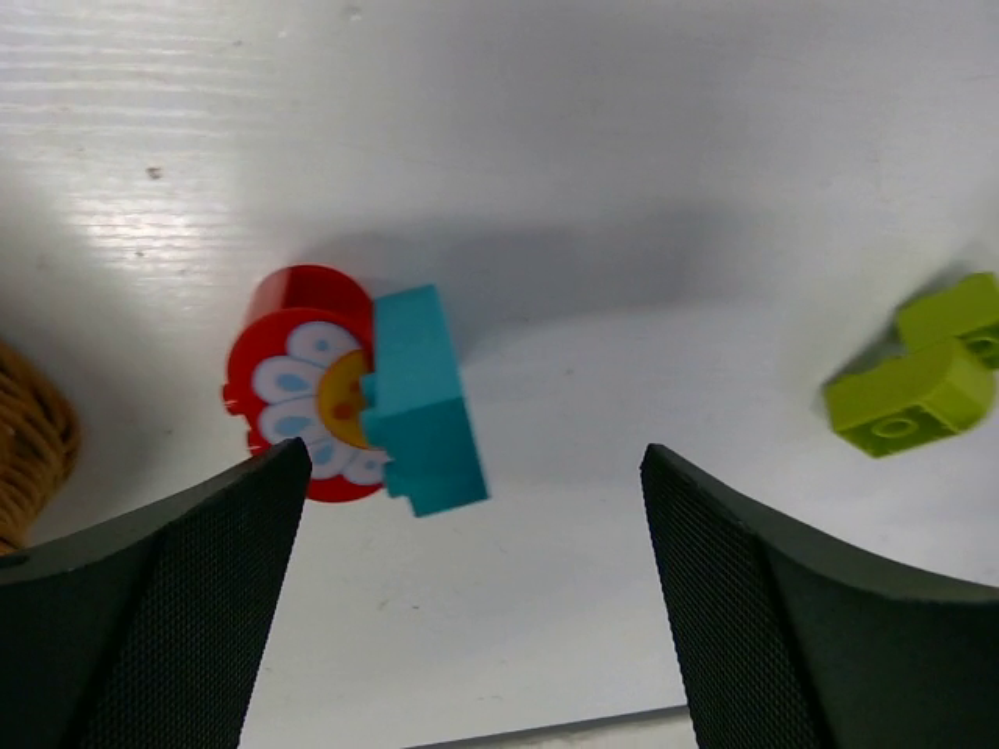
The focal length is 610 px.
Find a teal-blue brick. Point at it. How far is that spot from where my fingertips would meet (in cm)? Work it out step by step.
Where the fingertips would meet: at (472, 451), depth ≈ 14.9 cm
Teal-blue brick: at (425, 403), depth ≈ 13.3 cm
Ahead = object depth − fingertip depth = 13.3 − 14.9 = -1.6 cm
Right of the fingertips ≈ -1.0 cm
Down from the fingertips ≈ -1.2 cm
Straight-line distance = √(ahead² + right² + down²) = √((-1.6)² + (-1.0)² + (-1.2)²) = 2.2 cm
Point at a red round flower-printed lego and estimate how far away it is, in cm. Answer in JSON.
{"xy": [303, 389], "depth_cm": 15.8}
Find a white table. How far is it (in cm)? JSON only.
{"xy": [625, 125], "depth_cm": 17.1}
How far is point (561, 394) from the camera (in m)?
0.214
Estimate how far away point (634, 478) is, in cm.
24.1
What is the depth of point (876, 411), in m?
0.213
